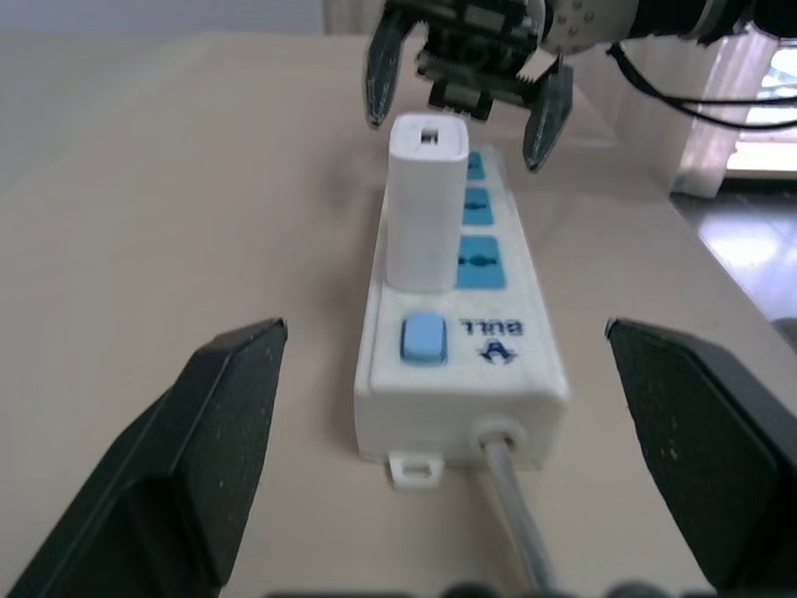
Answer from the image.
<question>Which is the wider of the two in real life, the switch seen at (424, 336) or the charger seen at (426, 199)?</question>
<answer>The charger.</answer>
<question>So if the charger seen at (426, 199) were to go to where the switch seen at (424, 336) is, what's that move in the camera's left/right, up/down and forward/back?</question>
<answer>Left 1 mm; down 38 mm; forward 2 mm.</answer>
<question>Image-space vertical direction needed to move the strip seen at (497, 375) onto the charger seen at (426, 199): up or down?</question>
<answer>Up.</answer>
